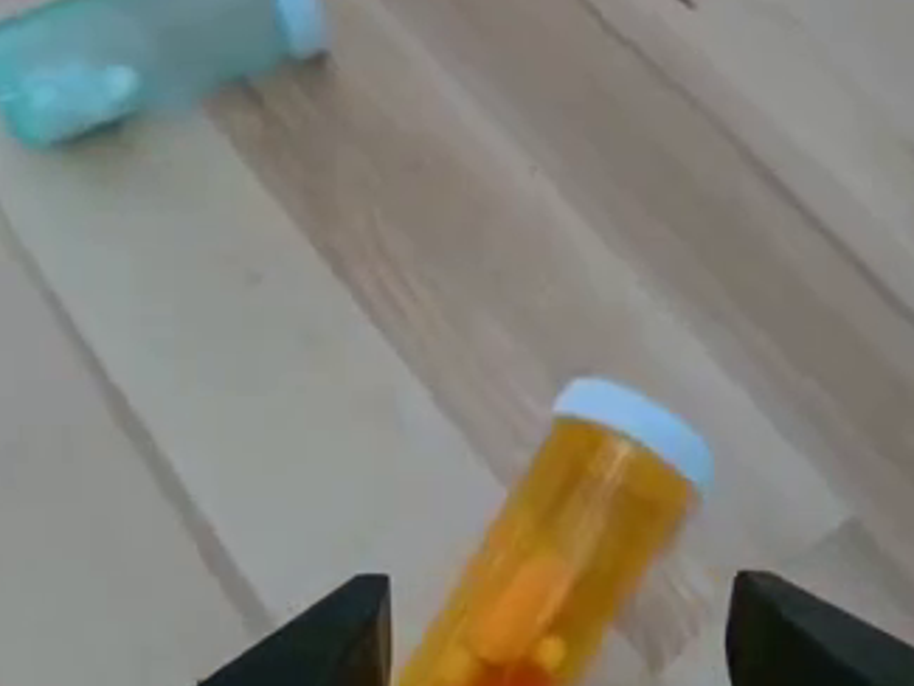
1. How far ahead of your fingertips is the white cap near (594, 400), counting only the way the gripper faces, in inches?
1.3 in.
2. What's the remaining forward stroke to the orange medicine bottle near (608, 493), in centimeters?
2.3 cm.
